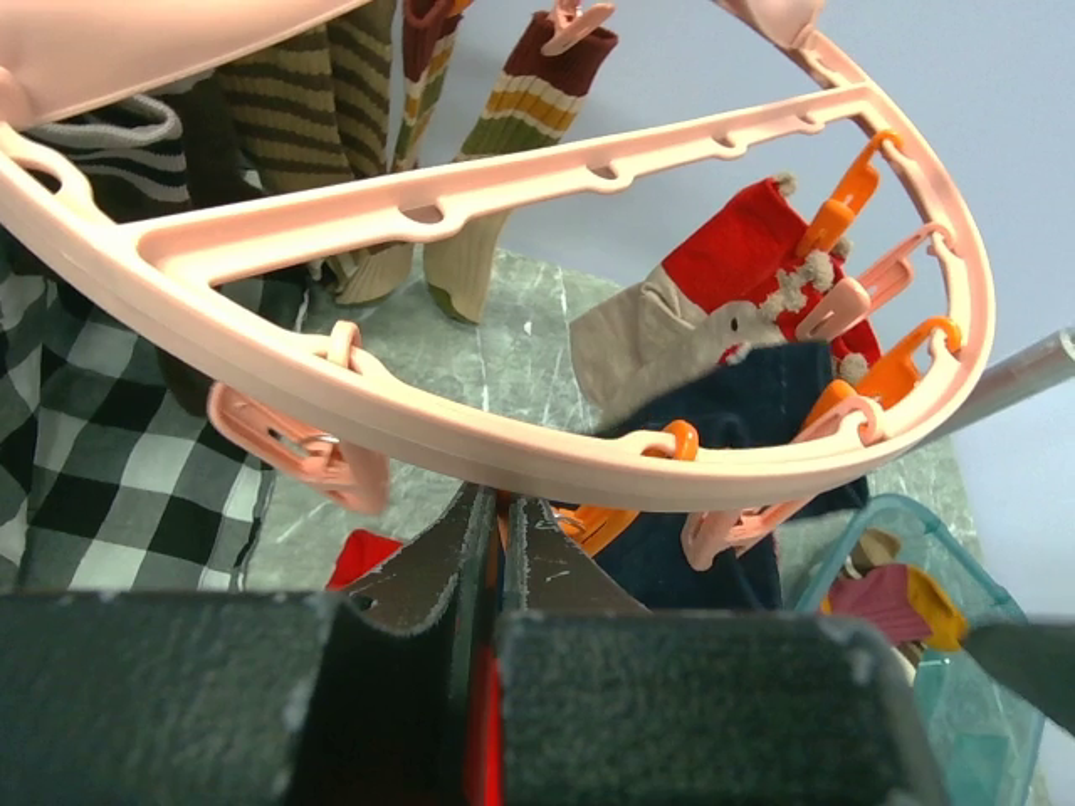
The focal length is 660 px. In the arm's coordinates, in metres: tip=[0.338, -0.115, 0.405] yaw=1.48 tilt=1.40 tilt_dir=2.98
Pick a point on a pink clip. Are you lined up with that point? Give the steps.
Pink clip: pixel (573, 24)
Spot straight below the gripper: (307, 674)
Offset right in the image ≈ 0.050 m
Offset up in the image ≈ 0.301 m
Image right, in the arm's axes = (cos(yaw), sin(yaw)) = (cos(1.48), sin(1.48)) = (0.091, 0.996)
Image up, in the arm's axes = (-sin(yaw), cos(yaw)) = (-0.996, 0.091)
Move = offset right × image right + offset up × image up = 0.050 × (0.091, 0.996) + 0.301 × (-0.996, 0.091) = (-0.295, 0.077) m
New position = tip + move = (0.338, -0.115) + (-0.295, 0.077) = (0.043, -0.038) m
Length of the move = √((-0.295)² + 0.077²) = 0.305 m
Lined up (within 0.02 m)? 0.305 ≥ 0.02, so no
